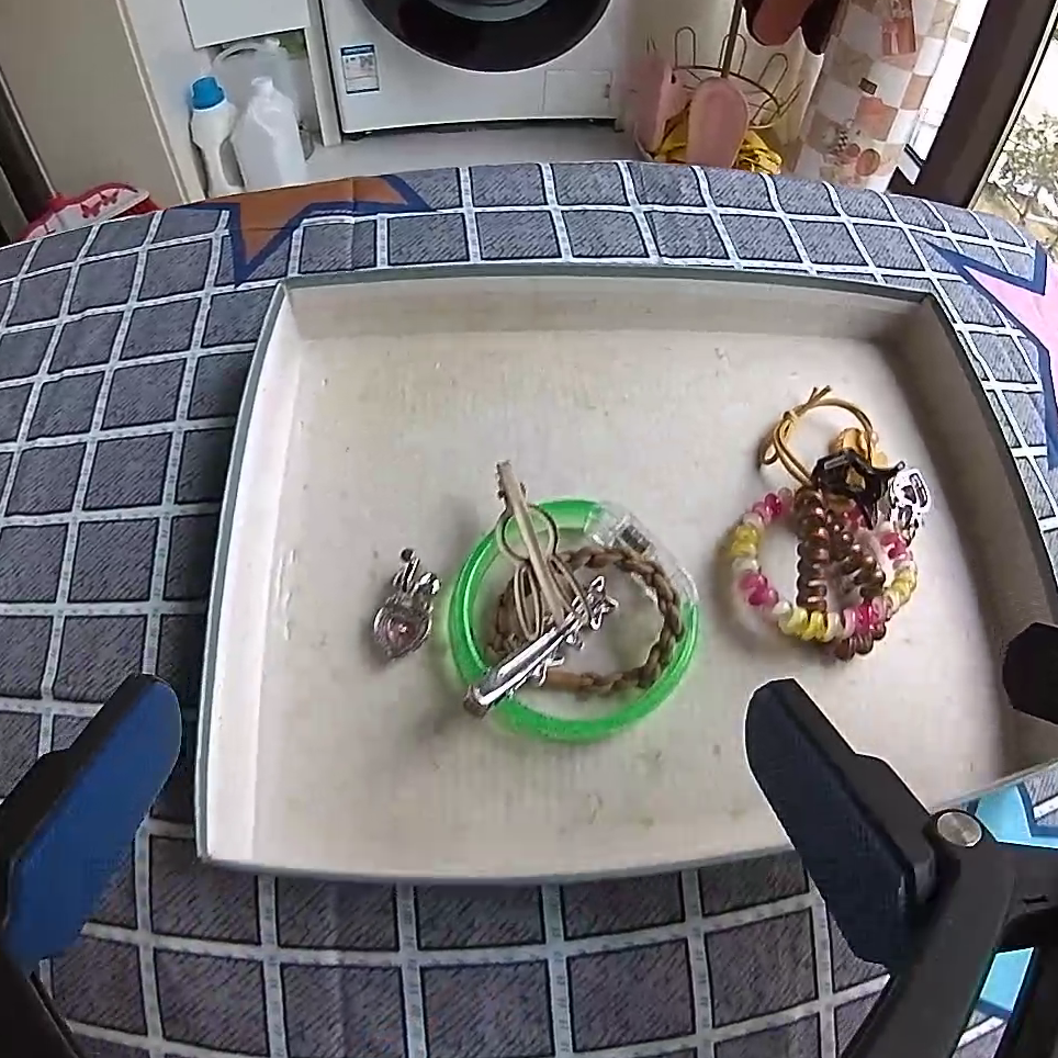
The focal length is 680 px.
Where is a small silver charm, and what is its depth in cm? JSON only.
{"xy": [405, 615], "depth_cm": 21.2}
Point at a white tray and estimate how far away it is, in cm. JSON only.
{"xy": [637, 392], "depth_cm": 26.0}
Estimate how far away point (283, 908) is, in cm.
17.3
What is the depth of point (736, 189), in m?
0.325
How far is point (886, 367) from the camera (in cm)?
26.6
